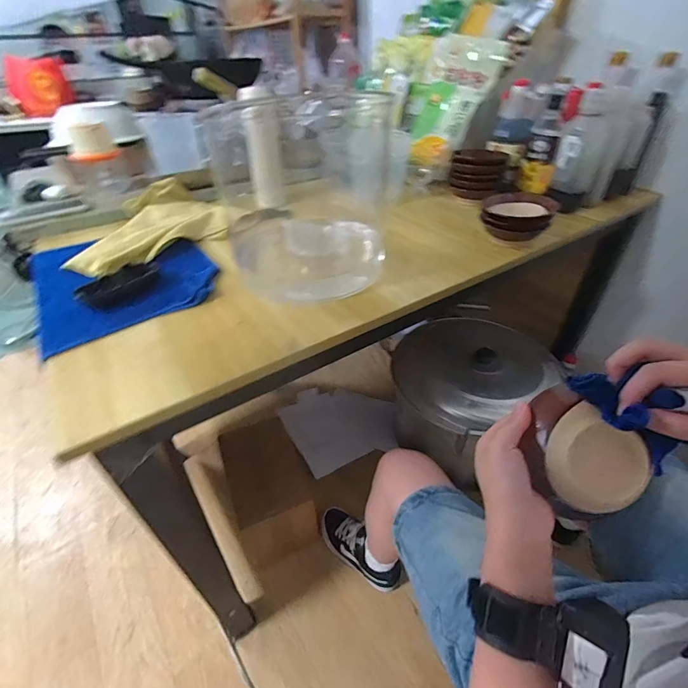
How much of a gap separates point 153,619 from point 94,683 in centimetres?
13.7

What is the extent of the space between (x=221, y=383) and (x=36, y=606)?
0.934m

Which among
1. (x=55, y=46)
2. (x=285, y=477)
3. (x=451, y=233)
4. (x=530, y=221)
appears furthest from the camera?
(x=55, y=46)

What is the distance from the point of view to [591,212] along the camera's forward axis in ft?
2.481

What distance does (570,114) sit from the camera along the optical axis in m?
0.695

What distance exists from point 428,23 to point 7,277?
1.904 meters

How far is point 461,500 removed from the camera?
1.677ft

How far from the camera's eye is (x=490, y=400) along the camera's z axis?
2.863 feet

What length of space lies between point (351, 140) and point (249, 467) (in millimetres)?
836

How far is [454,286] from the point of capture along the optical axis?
544 mm

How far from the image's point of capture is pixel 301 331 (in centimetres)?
47.7

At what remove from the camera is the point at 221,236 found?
70.8cm

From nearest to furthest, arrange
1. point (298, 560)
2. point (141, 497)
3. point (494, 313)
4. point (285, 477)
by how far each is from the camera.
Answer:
point (141, 497), point (298, 560), point (285, 477), point (494, 313)

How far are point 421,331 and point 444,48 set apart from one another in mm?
664

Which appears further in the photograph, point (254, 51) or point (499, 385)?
point (254, 51)

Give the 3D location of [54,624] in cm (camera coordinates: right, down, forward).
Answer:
(-65.1, 63.1, 84.4)

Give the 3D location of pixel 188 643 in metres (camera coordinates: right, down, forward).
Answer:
(-0.334, 0.641, 0.802)

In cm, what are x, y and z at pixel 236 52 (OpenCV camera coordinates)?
(-50.7, -137.1, 176.5)

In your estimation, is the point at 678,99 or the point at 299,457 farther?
the point at 299,457

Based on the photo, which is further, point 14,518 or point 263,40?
point 263,40

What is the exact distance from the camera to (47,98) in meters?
1.842

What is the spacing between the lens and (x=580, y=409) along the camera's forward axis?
30.9cm

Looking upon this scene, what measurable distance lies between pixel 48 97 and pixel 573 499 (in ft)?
8.577
